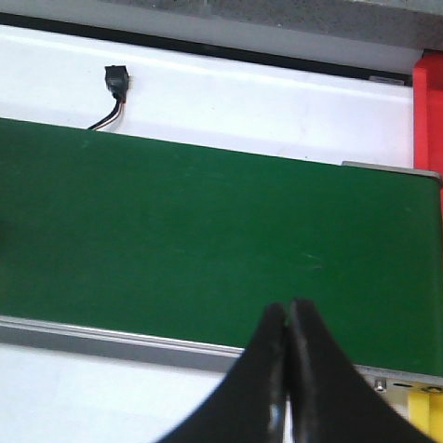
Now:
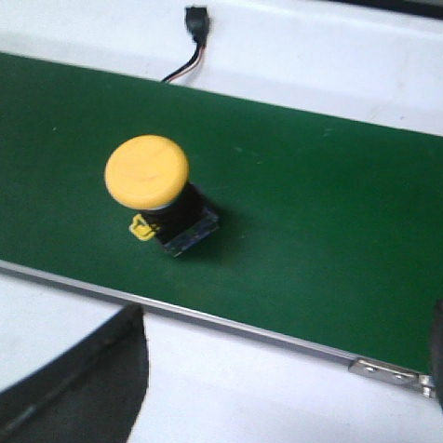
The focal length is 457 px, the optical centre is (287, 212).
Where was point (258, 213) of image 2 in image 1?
[174, 237]
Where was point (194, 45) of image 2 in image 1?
[114, 100]
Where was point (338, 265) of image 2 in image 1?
[249, 277]
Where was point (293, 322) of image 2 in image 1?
[209, 331]
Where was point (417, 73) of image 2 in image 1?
[317, 119]
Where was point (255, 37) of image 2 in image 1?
[172, 92]
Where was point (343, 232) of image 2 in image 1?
[253, 248]
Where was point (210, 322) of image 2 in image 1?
[131, 339]
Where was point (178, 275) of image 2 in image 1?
[98, 299]
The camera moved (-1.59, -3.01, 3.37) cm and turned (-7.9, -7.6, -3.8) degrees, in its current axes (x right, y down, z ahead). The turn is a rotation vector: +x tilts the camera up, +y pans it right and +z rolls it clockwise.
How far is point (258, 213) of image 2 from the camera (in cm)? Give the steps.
Same point in image 1: (174, 237)
Lens distortion: small
With the camera's turn undone = (174, 237) rotated by (7.9, 7.6, 3.8) degrees = (237, 169)
Disparity in y = 169 - 213 = -44 px
Pixels from centre = 169 - 212 = -43 px
Depth = (focal length × move down - pixels from centre × move ahead) / disparity = (457 × (-3.01) - (-43) × 3.37) / (-44) = (-1375.57 - (-144.91)) / (-44) = -1230.66 / (-44) = 28.0 cm
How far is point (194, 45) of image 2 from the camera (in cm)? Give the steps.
Same point in image 1: (114, 100)
Lens distortion: small
With the camera's turn undone = (114, 100) rotated by (7.9, 7.6, 3.8) degrees = (184, 27)
Disparity in y = 27 - 45 = -18 px
Pixels from centre = 27 - 212 = -185 px
Depth = (focal length × move down - pixels from centre × move ahead) / disparity = (457 × (-3.01) - (-185) × 3.37) / (-18) = (-1375.57 - (-623.45)) / (-18) = -752.12 / (-18) = 41.8 cm
